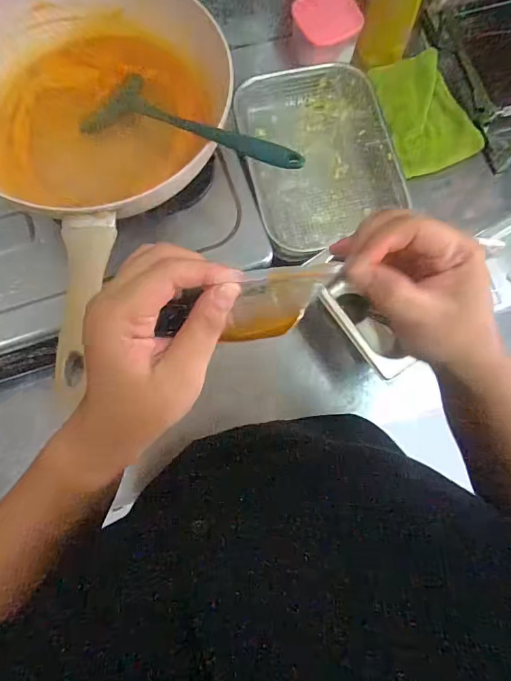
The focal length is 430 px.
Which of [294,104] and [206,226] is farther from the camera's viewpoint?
[294,104]

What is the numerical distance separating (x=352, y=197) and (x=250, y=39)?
1.004 feet

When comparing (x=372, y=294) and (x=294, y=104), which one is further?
(x=294, y=104)

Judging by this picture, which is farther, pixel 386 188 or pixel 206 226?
pixel 386 188

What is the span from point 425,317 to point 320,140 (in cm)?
52.3

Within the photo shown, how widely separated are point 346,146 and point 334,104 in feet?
0.234

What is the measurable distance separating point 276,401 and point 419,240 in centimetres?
36.7

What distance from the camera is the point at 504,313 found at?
0.603 metres

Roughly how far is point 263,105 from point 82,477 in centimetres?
61.3

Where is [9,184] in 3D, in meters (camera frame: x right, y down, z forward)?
(-0.274, -0.174, 0.475)

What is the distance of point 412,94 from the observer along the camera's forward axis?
647mm

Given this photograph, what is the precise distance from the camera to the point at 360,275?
24.0 cm

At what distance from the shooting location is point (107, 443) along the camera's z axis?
243 mm

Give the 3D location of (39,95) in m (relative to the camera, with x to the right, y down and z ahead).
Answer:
(-0.250, -0.283, 0.491)

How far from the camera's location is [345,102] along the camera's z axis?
0.653 m

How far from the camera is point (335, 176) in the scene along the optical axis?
656mm

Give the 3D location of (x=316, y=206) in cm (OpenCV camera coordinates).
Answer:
(9.4, -20.5, 64.9)

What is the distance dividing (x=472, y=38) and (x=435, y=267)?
2.310ft

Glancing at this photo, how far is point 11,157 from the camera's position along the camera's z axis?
47.9 centimetres

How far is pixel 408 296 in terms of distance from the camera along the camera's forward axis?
0.234 meters

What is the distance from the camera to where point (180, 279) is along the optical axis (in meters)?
0.215

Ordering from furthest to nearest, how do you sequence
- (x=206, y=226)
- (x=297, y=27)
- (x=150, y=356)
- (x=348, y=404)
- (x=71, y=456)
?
(x=297, y=27), (x=348, y=404), (x=206, y=226), (x=71, y=456), (x=150, y=356)

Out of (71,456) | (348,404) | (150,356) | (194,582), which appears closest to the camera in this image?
(150,356)
